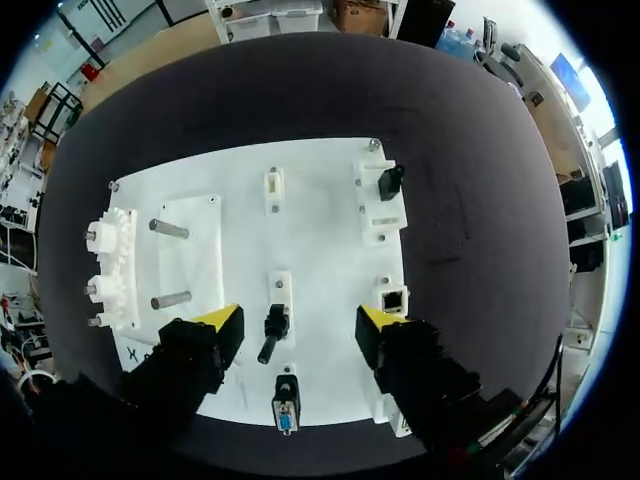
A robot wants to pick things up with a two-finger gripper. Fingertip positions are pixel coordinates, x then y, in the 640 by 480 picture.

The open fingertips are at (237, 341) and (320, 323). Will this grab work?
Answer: Yes

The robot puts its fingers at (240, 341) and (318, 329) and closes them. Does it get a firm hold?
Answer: Yes

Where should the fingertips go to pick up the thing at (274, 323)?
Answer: [[249, 292], [297, 365]]

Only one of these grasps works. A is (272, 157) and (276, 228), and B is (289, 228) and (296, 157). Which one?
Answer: A

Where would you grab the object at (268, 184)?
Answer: [[253, 191], [297, 190]]

